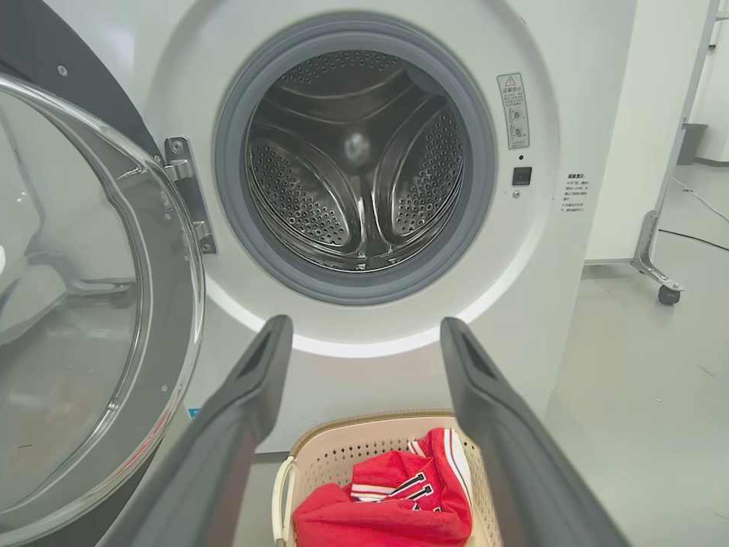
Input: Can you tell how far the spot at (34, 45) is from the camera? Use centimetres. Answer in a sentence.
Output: Measured from the camera, the spot at (34, 45) is 26.1 cm away.
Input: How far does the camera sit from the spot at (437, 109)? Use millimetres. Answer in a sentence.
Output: Seen from the camera, the spot at (437, 109) lies at a depth of 488 mm.
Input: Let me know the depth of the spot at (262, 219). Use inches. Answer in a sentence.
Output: The spot at (262, 219) has a depth from the camera of 19.5 in.
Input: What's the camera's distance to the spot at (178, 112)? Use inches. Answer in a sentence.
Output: The spot at (178, 112) sits 16.7 in from the camera.
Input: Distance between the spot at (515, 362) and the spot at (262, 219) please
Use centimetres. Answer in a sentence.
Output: The real-world distance between the spot at (515, 362) and the spot at (262, 219) is approximately 43.2 cm.
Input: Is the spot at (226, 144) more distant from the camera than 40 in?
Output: No
